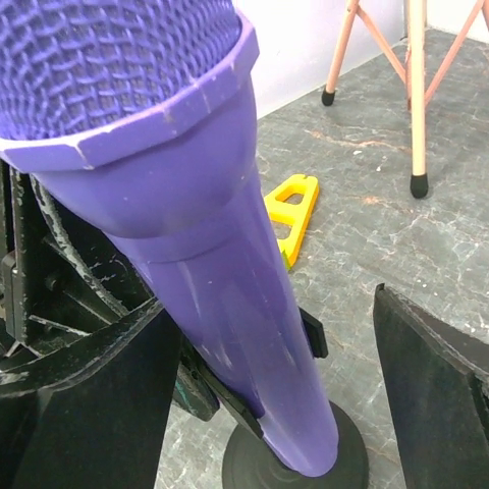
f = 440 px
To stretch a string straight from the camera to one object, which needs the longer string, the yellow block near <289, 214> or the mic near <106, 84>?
the yellow block
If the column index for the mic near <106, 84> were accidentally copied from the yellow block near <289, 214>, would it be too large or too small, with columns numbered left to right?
too large
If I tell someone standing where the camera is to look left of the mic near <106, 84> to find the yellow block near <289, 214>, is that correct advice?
no
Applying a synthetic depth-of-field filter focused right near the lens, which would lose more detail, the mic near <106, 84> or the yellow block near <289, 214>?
the yellow block
